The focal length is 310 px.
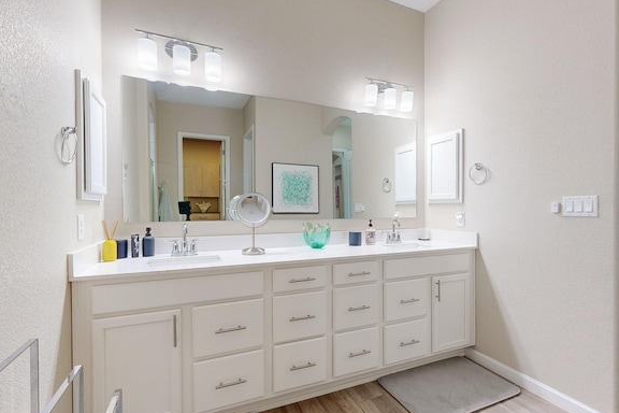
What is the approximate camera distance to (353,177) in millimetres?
2531

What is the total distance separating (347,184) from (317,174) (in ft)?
0.88

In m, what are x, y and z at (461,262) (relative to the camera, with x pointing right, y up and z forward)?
(1.11, -0.41, 2.25)

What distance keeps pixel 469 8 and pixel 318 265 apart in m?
2.27

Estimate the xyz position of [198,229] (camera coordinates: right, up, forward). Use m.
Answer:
(-0.72, -0.15, 2.08)

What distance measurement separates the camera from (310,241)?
7.28 feet

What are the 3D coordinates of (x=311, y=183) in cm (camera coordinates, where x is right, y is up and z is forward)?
(2, 18, 240)

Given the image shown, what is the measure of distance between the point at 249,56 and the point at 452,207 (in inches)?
75.7

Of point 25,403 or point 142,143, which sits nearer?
point 25,403

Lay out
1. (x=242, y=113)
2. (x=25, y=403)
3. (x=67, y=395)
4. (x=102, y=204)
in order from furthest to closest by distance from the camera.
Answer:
(x=242, y=113), (x=102, y=204), (x=67, y=395), (x=25, y=403)

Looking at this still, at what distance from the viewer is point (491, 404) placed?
1.77 metres

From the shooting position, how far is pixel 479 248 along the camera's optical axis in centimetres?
227

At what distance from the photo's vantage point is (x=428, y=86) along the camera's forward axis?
9.13 ft

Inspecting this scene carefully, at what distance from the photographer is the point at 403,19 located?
2739 millimetres

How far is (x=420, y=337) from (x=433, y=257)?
0.54 m

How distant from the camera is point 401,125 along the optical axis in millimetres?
2759

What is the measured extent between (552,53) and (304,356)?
227 cm

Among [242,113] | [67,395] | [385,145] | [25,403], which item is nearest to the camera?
[25,403]

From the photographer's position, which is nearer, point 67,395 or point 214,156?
point 67,395

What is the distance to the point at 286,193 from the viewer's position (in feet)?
7.59

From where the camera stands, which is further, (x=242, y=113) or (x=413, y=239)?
(x=413, y=239)

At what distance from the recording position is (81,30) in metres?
1.51

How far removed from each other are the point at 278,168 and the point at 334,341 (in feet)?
3.99
